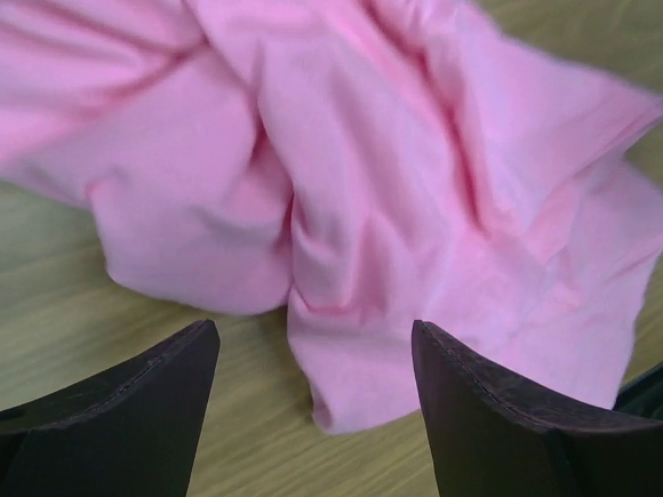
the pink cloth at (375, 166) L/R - right
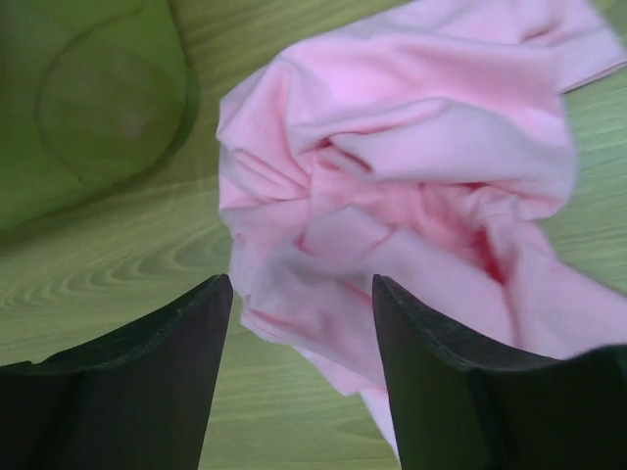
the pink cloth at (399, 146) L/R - right
